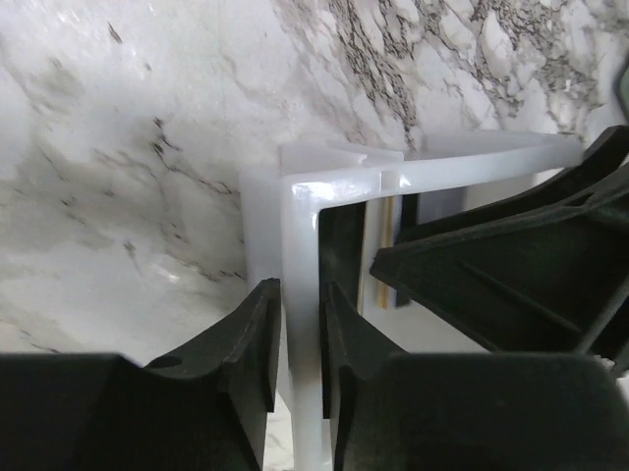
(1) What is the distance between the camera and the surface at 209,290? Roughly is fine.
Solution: Somewhere near 19 centimetres.
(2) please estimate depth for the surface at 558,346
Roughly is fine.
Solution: I'd say 14 centimetres.
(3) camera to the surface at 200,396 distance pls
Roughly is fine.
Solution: The camera is 5 centimetres from the surface at 200,396.
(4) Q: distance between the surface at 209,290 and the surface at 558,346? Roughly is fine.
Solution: Approximately 15 centimetres.
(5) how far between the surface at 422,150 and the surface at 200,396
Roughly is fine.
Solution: Estimated: 20 centimetres.
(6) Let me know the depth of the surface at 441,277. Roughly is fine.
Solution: It's roughly 16 centimetres from the lens.
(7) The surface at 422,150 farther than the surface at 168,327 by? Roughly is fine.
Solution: Around 4 centimetres, I think.
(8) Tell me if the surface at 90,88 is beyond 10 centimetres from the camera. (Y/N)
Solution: Y
